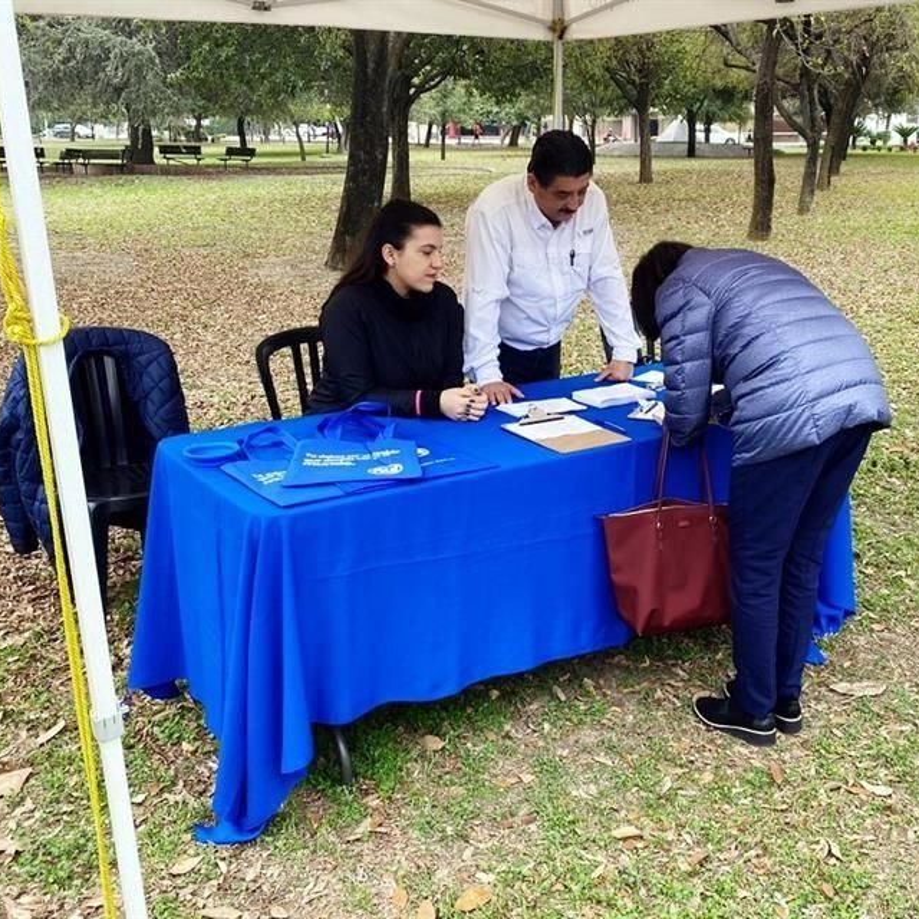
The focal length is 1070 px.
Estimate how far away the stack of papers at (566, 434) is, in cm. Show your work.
Edges: (503, 424), (629, 439)
Real size ~ 38.1 cm
Apparent size = sqrt((629 - 503)**2 + (439 - 424)**2) = 127 px
Distance = focal length * real size / apparent size = 1070 * 38.1 / 127 = 321.0 cm
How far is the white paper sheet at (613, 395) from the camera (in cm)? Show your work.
Edges: (573, 400), (653, 391)
Real size ~ 27.6 cm
Apparent size = sqrt((653 - 573)**2 + (400 - 391)**2) = 81 px
Distance = focal length * real size / apparent size = 1070 * 27.6 / 81 = 364.6 cm
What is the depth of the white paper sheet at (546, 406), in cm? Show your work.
Edges: (498, 411), (579, 404)
Real size ~ 27.0 cm
Apparent size = sqrt((579 - 498)**2 + (411 - 404)**2) = 81 px
Distance = focal length * real size / apparent size = 1070 * 27.0 / 81 = 356.7 cm
